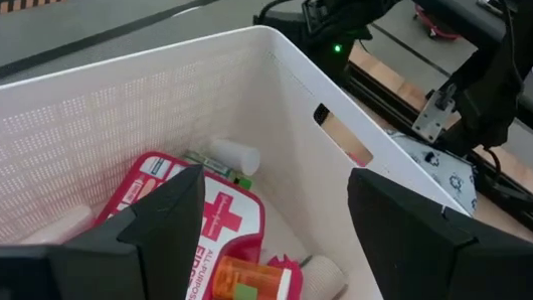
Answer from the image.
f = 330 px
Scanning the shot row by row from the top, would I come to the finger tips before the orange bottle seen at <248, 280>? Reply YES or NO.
YES.
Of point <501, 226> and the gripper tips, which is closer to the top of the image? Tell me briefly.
The gripper tips are nearer the top of the image than point <501, 226>.
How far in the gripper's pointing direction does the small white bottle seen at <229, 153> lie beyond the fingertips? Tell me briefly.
27.0 centimetres ahead.
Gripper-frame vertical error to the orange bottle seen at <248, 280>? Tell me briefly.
Approximately 17.3 centimetres down.
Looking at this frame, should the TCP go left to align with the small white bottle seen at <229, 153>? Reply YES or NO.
YES
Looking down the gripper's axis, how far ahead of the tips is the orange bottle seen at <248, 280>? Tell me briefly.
12.5 centimetres.
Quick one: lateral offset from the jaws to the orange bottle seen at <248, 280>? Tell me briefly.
Looks like 0.9 centimetres to the left.
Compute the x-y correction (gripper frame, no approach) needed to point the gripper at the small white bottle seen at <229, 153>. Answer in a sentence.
Go 3.3 centimetres to the left and 11.9 centimetres down.
